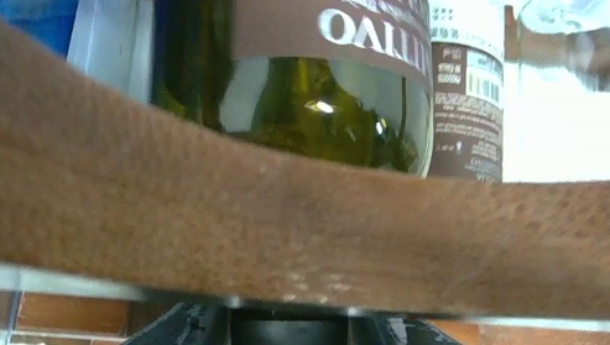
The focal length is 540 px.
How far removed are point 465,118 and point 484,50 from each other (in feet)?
0.131

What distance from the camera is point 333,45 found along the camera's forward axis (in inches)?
4.43

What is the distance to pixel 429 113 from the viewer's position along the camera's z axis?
130 millimetres

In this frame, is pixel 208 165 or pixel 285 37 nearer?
pixel 208 165

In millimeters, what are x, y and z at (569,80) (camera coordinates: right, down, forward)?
(176, -60, 362)

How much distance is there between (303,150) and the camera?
0.351 feet

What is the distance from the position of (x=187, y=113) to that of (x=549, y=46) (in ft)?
1.046

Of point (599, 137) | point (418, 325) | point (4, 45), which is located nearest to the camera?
point (4, 45)

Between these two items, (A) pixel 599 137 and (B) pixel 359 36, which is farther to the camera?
(A) pixel 599 137

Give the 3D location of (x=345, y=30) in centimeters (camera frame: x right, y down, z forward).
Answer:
(0.8, -2.9, 11.4)

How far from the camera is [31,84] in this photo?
0.036m

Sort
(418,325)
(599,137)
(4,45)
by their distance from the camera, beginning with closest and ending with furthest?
(4,45) < (418,325) < (599,137)

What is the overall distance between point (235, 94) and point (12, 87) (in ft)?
0.249

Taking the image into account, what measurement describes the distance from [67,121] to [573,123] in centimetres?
37.8

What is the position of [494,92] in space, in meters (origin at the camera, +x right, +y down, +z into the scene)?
(0.093, -0.039, 0.268)

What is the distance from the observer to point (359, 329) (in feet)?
0.407

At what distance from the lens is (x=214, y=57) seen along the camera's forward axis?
0.113 meters

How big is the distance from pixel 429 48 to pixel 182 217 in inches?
4.08

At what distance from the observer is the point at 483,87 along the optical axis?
0.863ft

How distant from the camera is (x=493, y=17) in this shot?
0.910 ft

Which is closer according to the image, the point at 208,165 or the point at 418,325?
the point at 208,165

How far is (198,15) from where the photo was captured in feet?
0.383
